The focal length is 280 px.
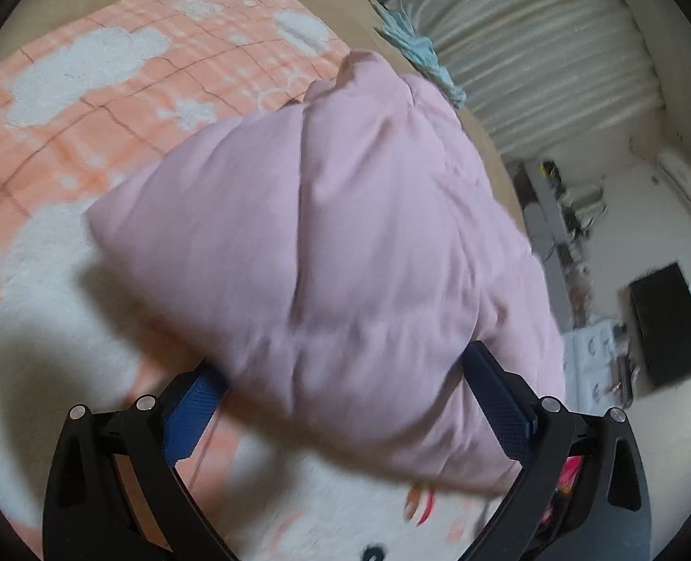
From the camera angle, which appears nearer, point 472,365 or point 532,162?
point 472,365

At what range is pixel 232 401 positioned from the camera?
0.11 m

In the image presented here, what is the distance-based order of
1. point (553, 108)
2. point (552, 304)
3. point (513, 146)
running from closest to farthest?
point (552, 304) < point (553, 108) < point (513, 146)

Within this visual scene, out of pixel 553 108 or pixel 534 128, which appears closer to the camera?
pixel 553 108

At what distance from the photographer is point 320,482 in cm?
12.0

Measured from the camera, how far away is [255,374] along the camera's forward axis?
8.5cm

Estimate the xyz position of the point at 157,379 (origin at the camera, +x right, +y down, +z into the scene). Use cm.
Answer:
(-7.2, 3.9, 8.6)

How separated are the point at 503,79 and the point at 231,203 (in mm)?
2688

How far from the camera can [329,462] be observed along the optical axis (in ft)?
0.42

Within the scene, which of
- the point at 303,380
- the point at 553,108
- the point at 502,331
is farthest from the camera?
the point at 553,108

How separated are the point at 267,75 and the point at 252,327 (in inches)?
7.28

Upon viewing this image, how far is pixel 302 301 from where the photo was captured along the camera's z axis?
81 millimetres

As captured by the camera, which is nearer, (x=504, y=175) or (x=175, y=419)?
(x=175, y=419)

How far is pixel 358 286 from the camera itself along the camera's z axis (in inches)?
3.34

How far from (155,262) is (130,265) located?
0.01 meters

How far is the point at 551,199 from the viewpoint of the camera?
1.80 metres

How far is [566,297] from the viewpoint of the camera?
1330 millimetres

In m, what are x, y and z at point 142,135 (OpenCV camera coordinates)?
(-0.093, -0.065, 0.090)

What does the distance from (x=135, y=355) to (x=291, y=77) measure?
0.739ft

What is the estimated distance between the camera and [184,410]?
68mm

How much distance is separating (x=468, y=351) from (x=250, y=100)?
0.18 m

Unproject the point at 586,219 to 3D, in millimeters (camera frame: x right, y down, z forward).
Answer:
(2192, -526, 1809)

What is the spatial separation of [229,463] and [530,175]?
2.89 m
